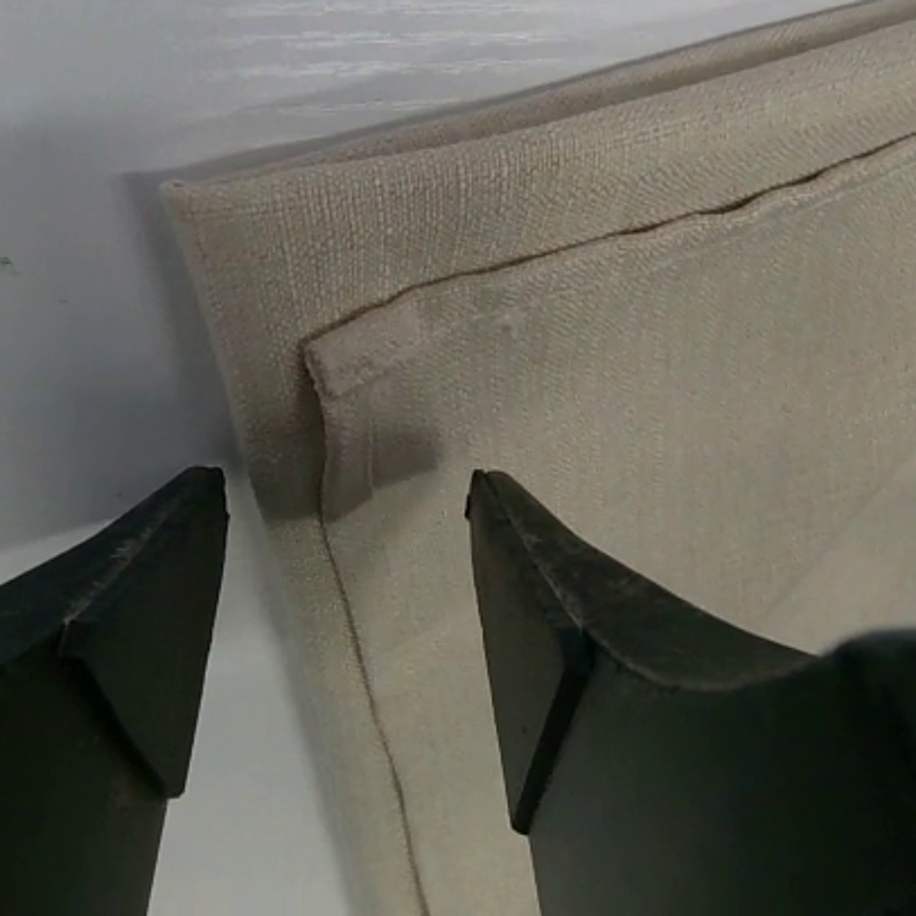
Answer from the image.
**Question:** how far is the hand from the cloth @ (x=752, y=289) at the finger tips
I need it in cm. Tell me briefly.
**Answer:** Straight-line range from the fingertips to the cloth @ (x=752, y=289): 9.0 centimeters.

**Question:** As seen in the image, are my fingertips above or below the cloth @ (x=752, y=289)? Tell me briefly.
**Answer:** The fingertips appear below the cloth @ (x=752, y=289) in the image.

